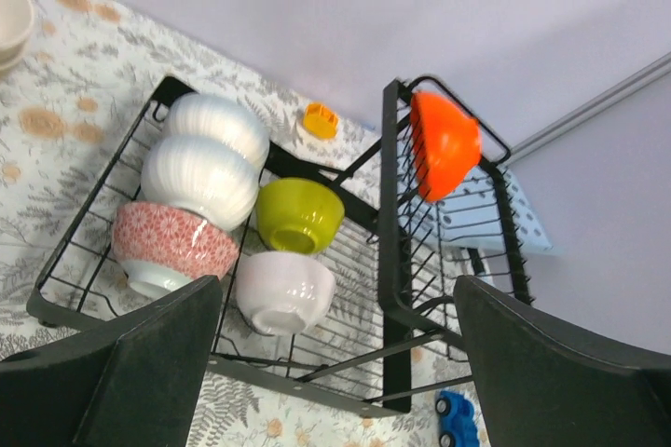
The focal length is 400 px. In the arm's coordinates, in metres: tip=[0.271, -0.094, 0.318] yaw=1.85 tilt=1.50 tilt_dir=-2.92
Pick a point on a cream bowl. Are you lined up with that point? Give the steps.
Cream bowl: pixel (205, 115)
Where the gripper would land if it went straight down: (111, 405)
Error right in the picture ≈ -0.021 m (measured in the arm's xy plane; from this camera angle, the point appears right of the landing spot)
Error up in the picture ≈ 0.256 m
Picture right, in the arm's axes = (cos(yaw), sin(yaw)) = (cos(1.85), sin(1.85)) = (-0.276, 0.961)
Picture up, in the arm's axes = (-sin(yaw), cos(yaw)) = (-0.961, -0.276)
Move = error right × picture right + error up × picture up = -0.021 × (-0.276, 0.961) + 0.256 × (-0.961, -0.276) = (-0.240, -0.091) m
New position = tip + move = (0.271, -0.094) + (-0.240, -0.091) = (0.031, -0.185) m
Length of the move = √((-0.240)² + (-0.091)²) = 0.257 m
Lined up (within 0.02 m)? 0.257 ≥ 0.02, so no
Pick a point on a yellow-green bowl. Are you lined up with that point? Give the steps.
Yellow-green bowl: pixel (298, 205)
Where the gripper would land if it went straight down: (111, 405)
Error right in the picture ≈ 0.107 m
Error up in the picture ≈ 0.213 m
Picture right, in the arm's axes = (cos(yaw), sin(yaw)) = (cos(1.85), sin(1.85)) = (-0.276, 0.961)
Picture up, in the arm's axes = (-sin(yaw), cos(yaw)) = (-0.961, -0.276)
Move = error right × picture right + error up × picture up = 0.107 × (-0.276, 0.961) + 0.213 × (-0.961, -0.276) = (-0.234, 0.044) m
New position = tip + move = (0.271, -0.094) + (-0.234, 0.044) = (0.037, -0.050) m
Length of the move = √((-0.234)² + 0.044²) = 0.238 m
Lined up (within 0.02 m)? 0.238 ≥ 0.02, so no
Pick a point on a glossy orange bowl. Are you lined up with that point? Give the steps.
Glossy orange bowl: pixel (446, 132)
Where the gripper would land if it went straight down: (111, 405)
Error right in the picture ≈ 0.148 m
Error up in the picture ≈ 0.212 m
Picture right, in the arm's axes = (cos(yaw), sin(yaw)) = (cos(1.85), sin(1.85)) = (-0.276, 0.961)
Picture up, in the arm's axes = (-sin(yaw), cos(yaw)) = (-0.961, -0.276)
Move = error right × picture right + error up × picture up = 0.148 × (-0.276, 0.961) + 0.212 × (-0.961, -0.276) = (-0.245, 0.084) m
New position = tip + move = (0.271, -0.094) + (-0.245, 0.084) = (0.026, -0.010) m
Length of the move = √((-0.245)² + 0.084²) = 0.259 m
Lined up (within 0.02 m)? 0.259 ≥ 0.02, so no
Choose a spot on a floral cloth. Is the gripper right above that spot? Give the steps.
Floral cloth: pixel (37, 129)
Where the gripper would land if it went straight down: (111, 405)
Error right in the picture ≈ -0.148 m
Error up in the picture ≈ 0.241 m
Picture right, in the arm's axes = (cos(yaw), sin(yaw)) = (cos(1.85), sin(1.85)) = (-0.276, 0.961)
Picture up, in the arm's axes = (-sin(yaw), cos(yaw)) = (-0.961, -0.276)
Move = error right × picture right + error up × picture up = -0.148 × (-0.276, 0.961) + 0.241 × (-0.961, -0.276) = (-0.191, -0.209) m
New position = tip + move = (0.271, -0.094) + (-0.191, -0.209) = (0.080, -0.303) m
Length of the move = √((-0.191)² + (-0.209)²) = 0.283 m
Lined up (within 0.02 m)? 0.283 ≥ 0.02, so no
